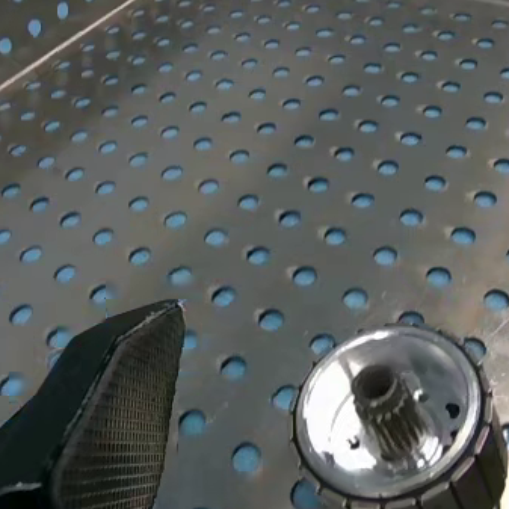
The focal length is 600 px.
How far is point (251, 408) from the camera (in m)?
0.156
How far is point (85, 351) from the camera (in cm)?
7.9
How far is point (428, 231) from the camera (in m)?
0.188
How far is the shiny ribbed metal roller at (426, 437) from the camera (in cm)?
11.2
